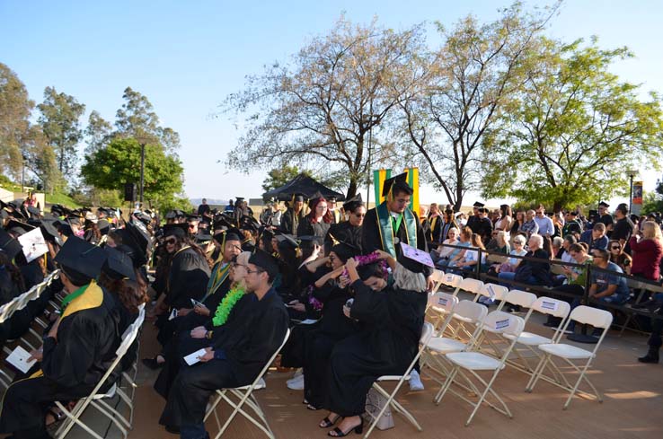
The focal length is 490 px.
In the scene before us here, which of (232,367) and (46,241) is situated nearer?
(232,367)

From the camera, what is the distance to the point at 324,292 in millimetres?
5020

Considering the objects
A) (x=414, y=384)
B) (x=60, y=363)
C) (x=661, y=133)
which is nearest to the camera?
(x=60, y=363)

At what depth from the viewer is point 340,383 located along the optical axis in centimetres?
378

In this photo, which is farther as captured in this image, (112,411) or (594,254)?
(594,254)

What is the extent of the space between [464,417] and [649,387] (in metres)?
2.25

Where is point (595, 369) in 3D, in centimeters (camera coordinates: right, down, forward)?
(296, 169, 553)

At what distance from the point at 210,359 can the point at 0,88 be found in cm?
5073

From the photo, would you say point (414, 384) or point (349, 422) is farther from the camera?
point (414, 384)

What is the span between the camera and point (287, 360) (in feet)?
15.2

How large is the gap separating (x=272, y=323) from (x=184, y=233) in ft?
10.8

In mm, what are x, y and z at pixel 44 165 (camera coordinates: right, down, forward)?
(-28460, -5345, 48781)

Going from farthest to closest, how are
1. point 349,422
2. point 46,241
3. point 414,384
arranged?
1. point 46,241
2. point 414,384
3. point 349,422

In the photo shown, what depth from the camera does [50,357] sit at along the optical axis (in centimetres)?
312

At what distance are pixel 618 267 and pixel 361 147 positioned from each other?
12.4 meters

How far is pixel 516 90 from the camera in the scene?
19.7 meters

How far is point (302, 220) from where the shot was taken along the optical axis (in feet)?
25.2

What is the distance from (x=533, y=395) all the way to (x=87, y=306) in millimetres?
3995

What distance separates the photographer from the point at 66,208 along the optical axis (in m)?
12.7

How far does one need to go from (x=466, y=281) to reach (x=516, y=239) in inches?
127

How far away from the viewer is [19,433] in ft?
10.3

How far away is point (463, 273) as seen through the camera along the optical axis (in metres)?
10.0

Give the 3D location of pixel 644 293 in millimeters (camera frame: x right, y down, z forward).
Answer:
(4306, 1013, 6766)
